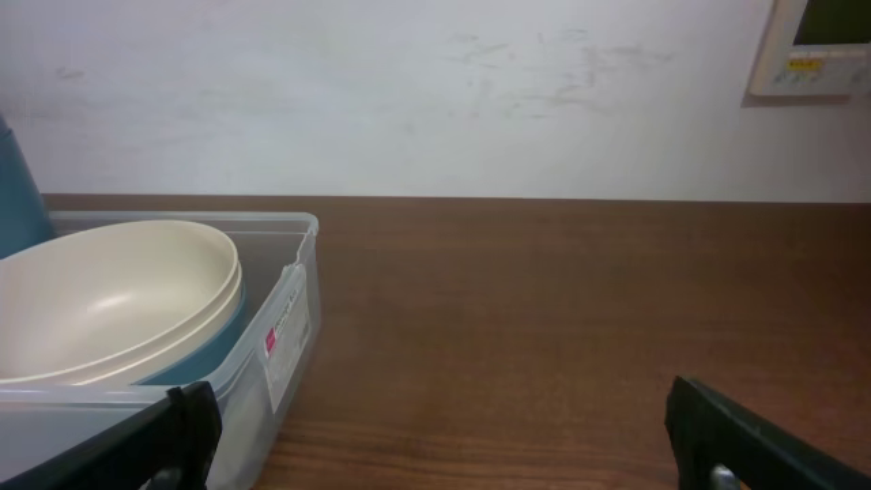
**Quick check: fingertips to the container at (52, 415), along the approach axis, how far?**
About 7.8 centimetres along the axis.

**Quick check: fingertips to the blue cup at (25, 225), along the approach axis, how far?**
About 22.5 centimetres along the axis.

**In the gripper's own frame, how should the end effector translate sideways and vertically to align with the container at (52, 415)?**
The gripper should go 17.6 centimetres to the left and 8.6 centimetres down.

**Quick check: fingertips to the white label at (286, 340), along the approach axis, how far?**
About 16.2 centimetres along the axis.

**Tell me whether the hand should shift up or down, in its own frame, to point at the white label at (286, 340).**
It's down.

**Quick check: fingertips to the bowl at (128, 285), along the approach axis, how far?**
About 23.2 centimetres along the axis.

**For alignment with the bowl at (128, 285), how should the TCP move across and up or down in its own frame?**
The in-plane displacement from the gripper axis to the bowl at (128, 285) amounts to 24.4 centimetres to the left and 10.5 centimetres down.

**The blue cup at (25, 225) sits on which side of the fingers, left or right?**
Left, no doubt.

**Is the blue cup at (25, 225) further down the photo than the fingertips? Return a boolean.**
False.

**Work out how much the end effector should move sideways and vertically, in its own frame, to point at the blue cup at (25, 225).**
The alignment correction needed for the blue cup at (25, 225) in gripper coordinates is 30.1 centimetres to the left and 5.0 centimetres down.

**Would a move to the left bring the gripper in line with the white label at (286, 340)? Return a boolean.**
true

